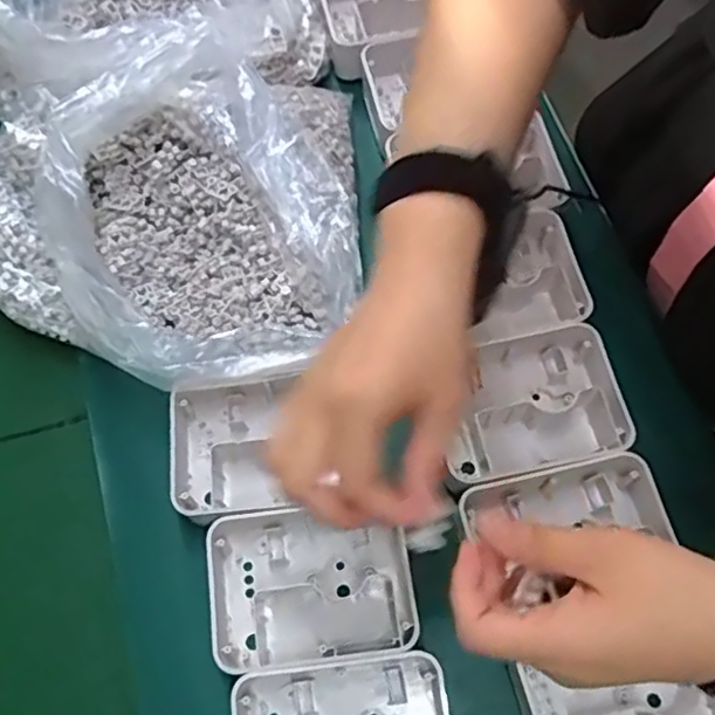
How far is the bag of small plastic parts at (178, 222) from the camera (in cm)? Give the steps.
Edges: (172, 56), (172, 388)
Real size ~ 24.2 cm
Size in pixels = 388 - 56 = 332 px
Focal length ~ 690 px
Distance from the camera = focal length * real size / size in pixels = 690 * 24.2 / 332 = 50.3 cm
